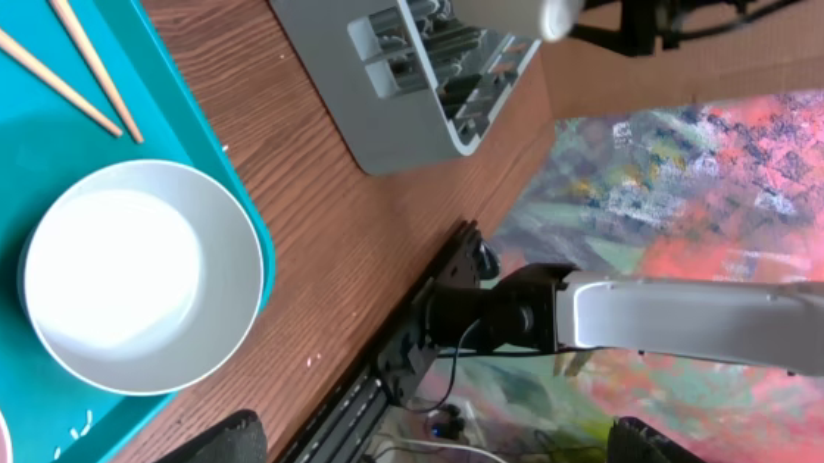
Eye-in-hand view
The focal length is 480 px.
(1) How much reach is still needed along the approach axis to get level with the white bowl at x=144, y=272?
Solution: 17.8 cm
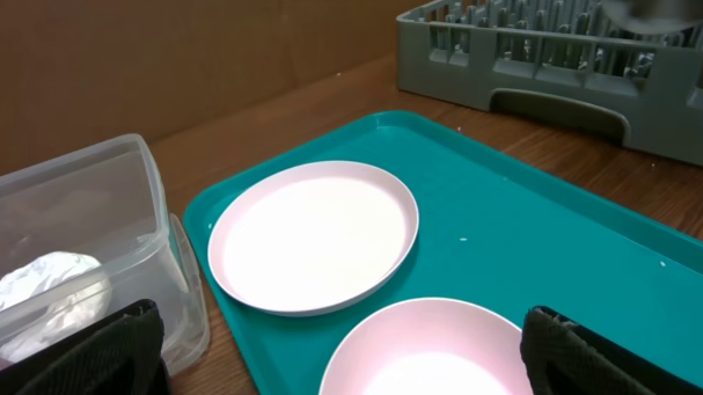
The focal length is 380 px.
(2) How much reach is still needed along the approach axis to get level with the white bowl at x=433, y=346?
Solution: 9.1 cm
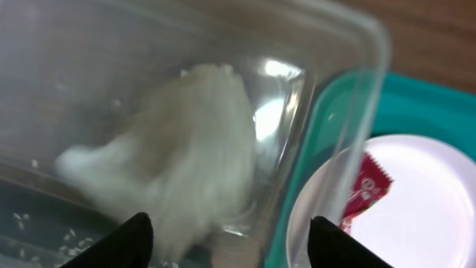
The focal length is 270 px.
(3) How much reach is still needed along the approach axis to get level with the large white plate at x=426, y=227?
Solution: 11.4 cm
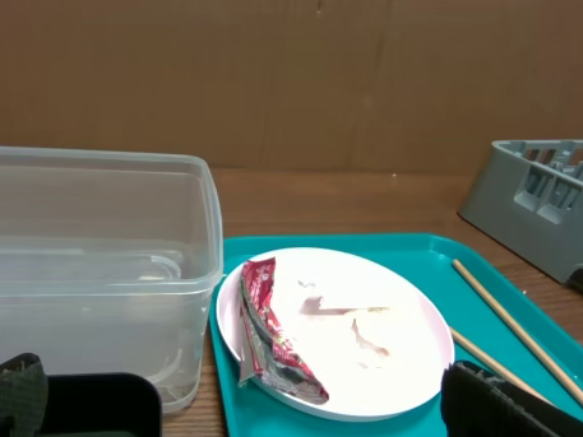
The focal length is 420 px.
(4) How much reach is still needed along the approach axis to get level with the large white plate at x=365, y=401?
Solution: 13.3 cm
